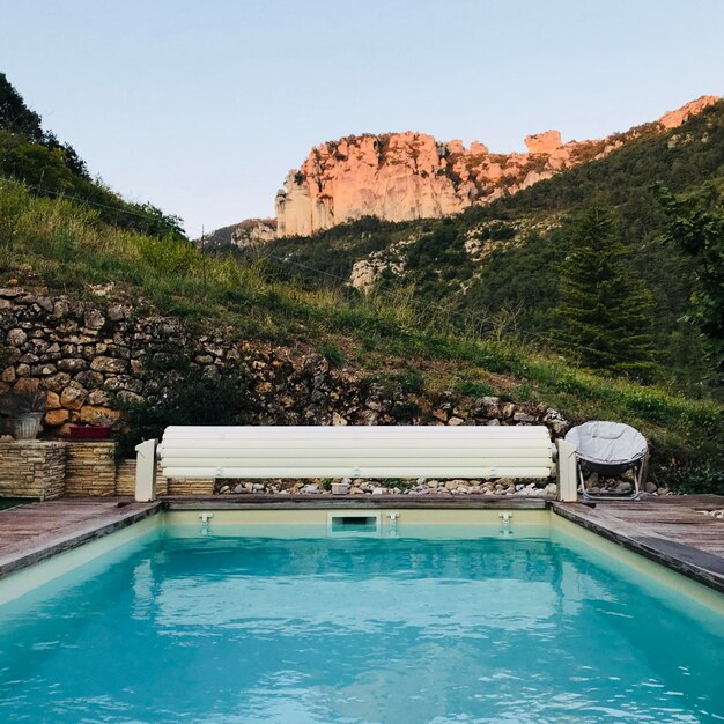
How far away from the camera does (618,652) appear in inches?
116

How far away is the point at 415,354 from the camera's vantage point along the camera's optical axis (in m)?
9.46

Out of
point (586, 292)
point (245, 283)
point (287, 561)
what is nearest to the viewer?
point (287, 561)

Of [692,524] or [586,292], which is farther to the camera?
[586,292]

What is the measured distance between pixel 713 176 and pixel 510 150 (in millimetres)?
47658

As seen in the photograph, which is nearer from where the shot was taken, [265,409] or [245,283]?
[265,409]

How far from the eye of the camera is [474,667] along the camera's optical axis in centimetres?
271

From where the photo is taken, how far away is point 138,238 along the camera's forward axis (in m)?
10.5

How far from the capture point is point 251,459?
595 cm

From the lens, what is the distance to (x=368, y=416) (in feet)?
26.9

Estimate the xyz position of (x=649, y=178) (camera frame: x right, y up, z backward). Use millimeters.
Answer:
(13323, 8498, -33406)

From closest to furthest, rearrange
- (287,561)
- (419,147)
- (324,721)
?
1. (324,721)
2. (287,561)
3. (419,147)

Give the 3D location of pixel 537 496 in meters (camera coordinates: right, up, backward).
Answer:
(1.61, -1.24, -6.63)

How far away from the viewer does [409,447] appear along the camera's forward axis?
5.95 meters

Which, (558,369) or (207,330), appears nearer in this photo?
(207,330)

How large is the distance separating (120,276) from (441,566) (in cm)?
592

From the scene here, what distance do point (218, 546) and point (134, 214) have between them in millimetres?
10362

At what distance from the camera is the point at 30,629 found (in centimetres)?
313

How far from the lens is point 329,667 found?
273 cm

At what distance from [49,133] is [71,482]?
55.3ft

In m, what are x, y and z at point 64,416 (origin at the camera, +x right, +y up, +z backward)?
(-3.06, -0.56, -7.41)

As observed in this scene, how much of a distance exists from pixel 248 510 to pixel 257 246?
6360mm

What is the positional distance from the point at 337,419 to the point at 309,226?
7318 centimetres
